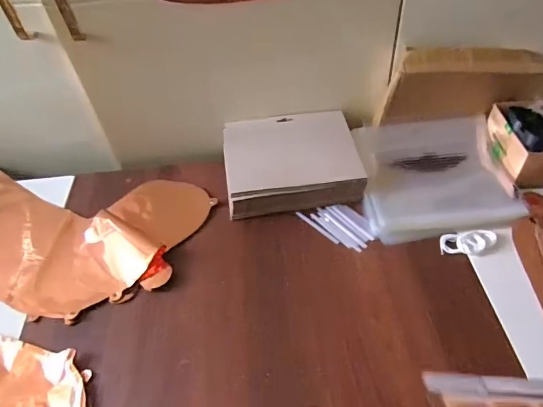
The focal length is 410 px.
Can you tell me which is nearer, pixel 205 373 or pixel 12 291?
pixel 205 373

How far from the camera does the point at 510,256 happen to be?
505mm

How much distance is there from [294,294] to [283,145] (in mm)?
234

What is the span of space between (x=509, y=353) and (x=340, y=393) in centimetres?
19.4

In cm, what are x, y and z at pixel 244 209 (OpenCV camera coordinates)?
(-3.7, 0.9, 57.2)

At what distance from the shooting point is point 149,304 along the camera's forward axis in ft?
1.66

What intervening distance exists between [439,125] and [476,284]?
0.852ft

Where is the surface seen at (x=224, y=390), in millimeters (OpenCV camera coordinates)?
(-49, 198, 427)

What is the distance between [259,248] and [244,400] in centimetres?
19.6

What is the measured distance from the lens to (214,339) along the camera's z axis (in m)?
0.47

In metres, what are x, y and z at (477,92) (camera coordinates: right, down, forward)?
(0.321, -0.172, 0.614)

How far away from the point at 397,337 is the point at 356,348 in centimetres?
4.9

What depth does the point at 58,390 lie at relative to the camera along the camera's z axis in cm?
43.6

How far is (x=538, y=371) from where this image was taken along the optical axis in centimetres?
41.1

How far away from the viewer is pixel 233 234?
0.57m

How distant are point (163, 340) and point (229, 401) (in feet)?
0.34

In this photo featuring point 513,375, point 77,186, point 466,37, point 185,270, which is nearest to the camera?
point 513,375

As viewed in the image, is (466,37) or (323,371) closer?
(323,371)

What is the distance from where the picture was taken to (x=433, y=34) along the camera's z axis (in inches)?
33.32

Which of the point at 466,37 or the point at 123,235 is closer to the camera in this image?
the point at 123,235

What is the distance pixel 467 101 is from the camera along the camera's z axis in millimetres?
624

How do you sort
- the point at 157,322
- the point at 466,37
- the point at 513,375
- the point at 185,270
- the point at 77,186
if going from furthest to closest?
the point at 466,37
the point at 77,186
the point at 185,270
the point at 157,322
the point at 513,375

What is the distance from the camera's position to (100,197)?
634 millimetres
